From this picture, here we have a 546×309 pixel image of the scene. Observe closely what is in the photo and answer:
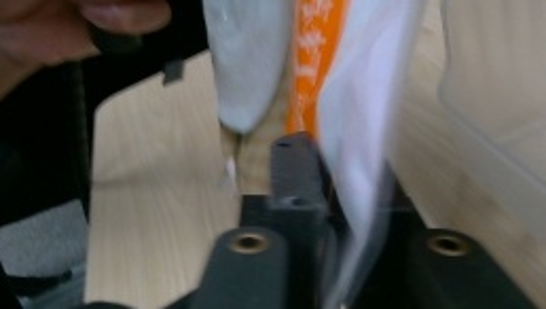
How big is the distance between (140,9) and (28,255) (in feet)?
4.376

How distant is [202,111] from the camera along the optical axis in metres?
0.383

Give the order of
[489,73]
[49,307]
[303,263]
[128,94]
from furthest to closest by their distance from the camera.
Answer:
1. [49,307]
2. [128,94]
3. [489,73]
4. [303,263]

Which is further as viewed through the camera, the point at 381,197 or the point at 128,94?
the point at 128,94

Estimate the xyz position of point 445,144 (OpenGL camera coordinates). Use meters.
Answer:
(0.097, 0.005, -0.257)

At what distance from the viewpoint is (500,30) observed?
0.212 metres

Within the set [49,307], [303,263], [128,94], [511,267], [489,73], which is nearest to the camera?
[303,263]

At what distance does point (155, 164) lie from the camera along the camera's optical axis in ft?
1.138

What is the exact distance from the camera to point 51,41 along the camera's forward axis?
231 millimetres

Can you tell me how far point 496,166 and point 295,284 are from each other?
137 mm

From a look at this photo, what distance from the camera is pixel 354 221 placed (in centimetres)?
7.9

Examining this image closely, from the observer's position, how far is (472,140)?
19.1cm

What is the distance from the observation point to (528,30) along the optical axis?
0.709 ft

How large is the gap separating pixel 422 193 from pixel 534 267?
6.3cm

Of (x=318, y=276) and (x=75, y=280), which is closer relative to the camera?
(x=318, y=276)

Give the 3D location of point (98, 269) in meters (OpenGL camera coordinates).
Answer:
(-0.105, -0.069, -0.279)

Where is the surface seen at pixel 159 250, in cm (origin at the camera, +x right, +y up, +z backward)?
(-6.7, -5.7, -27.4)

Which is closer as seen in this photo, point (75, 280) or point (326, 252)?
point (326, 252)

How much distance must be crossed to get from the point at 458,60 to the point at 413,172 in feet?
0.218

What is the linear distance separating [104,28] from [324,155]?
16.7 cm

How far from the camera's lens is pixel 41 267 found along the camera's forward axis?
1272 millimetres

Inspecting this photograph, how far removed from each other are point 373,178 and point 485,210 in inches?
6.46

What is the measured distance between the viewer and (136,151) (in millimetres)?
369
